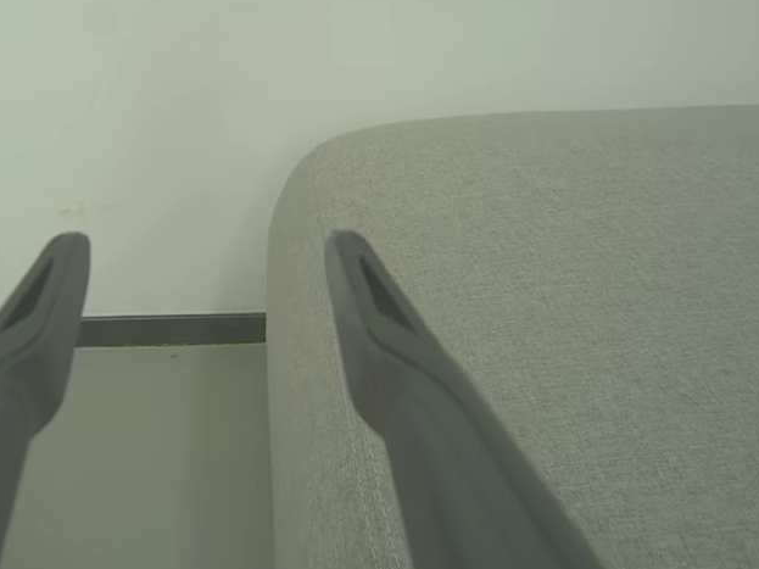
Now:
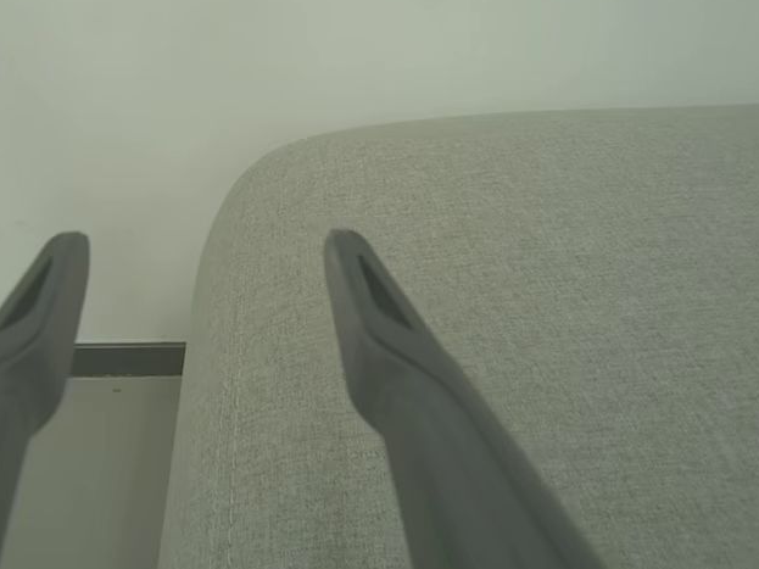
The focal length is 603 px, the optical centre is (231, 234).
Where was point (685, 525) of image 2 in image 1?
[622, 314]
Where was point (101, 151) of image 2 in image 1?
[182, 147]
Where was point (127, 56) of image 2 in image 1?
[211, 71]
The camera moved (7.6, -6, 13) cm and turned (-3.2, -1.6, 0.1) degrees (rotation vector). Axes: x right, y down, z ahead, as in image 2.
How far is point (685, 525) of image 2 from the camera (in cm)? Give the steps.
Match in image 1: (622, 314)
Lens distortion: too large to triangulate
Estimated depth ≈ 16.6 cm
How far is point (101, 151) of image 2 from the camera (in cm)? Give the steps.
Match in image 1: (182, 147)
Lens distortion: small
Corrected for the turn = (182, 147) rotated by (3.2, 1.6, -0.1) degrees = (198, 113)
Parallax in x = 198 − 101 = 97 px
Pixels from centre = 198 − 231 = -33 px
Depth = (focal length × move right − pixels from centre × move ahead) / parallax = (603 × 7.6 − (-33) × 13) / 97 = (4582.8 − (-429)) / 97 = 5011.8 / 97 = 51.7 cm
